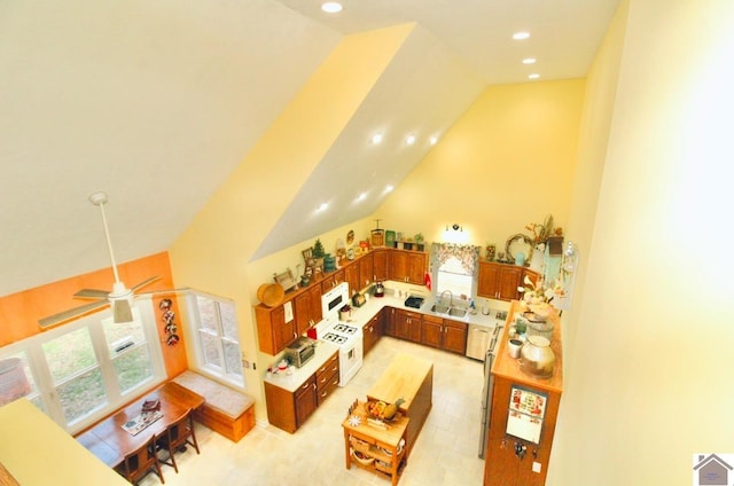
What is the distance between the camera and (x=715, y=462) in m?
0.84

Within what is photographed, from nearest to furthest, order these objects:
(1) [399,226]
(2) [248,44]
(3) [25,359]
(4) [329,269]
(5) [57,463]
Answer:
(5) [57,463]
(2) [248,44]
(3) [25,359]
(4) [329,269]
(1) [399,226]

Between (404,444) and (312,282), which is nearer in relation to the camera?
(404,444)

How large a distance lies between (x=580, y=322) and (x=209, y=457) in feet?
17.3

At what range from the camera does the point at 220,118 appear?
3365 mm

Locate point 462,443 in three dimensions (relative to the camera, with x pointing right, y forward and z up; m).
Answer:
(1.48, 5.16, -3.10)

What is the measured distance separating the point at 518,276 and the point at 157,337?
6.61m

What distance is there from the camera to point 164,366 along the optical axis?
575cm

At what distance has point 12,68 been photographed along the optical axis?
2.00 metres

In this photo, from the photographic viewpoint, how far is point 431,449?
504 cm

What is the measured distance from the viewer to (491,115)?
6168 mm

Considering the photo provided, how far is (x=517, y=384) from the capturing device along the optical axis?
3.63 meters

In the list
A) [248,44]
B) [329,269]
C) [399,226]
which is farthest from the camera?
[399,226]

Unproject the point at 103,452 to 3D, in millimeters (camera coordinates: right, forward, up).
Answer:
(-3351, 4238, -2665)

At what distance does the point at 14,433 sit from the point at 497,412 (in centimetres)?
427

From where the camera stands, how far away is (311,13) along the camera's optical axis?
2.64 m

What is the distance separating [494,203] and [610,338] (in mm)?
5184

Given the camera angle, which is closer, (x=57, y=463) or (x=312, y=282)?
(x=57, y=463)

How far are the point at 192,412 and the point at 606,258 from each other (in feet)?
18.9

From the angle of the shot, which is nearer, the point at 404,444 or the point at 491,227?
the point at 404,444

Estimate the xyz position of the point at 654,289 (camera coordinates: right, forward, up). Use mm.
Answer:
(1093, 1267, -177)

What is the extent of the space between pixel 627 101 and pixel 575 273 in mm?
1822

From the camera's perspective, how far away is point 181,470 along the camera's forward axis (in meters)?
4.71
